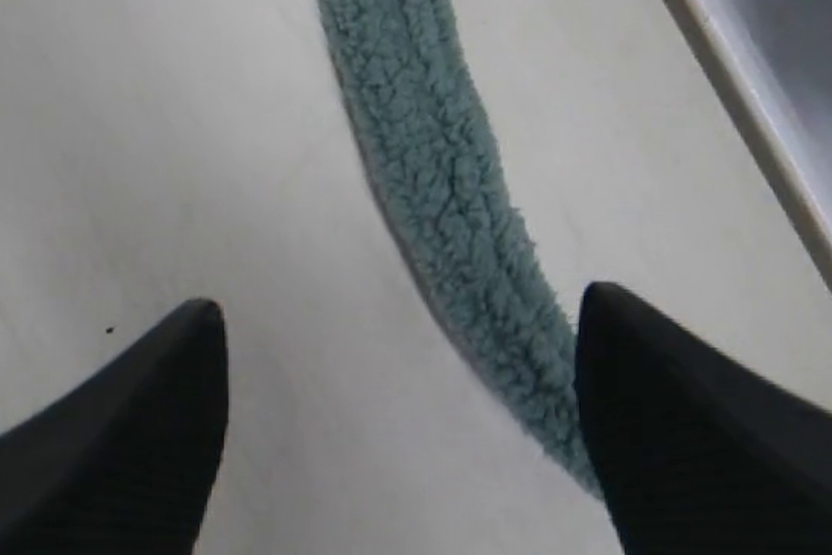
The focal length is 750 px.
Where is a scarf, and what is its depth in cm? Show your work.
Pixel: (412, 110)
Edges: (372, 188), (495, 146)
Apparent span = √((495 − 372)² + (188 − 146)²) = 130 px
Actual span ≈ 3.5 cm
Distance = focal length × actual span / apparent span = 750 × 3.5 / 130 = 20.2 cm
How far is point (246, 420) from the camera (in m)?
0.20
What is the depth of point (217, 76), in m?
0.20
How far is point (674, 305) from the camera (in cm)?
21.2
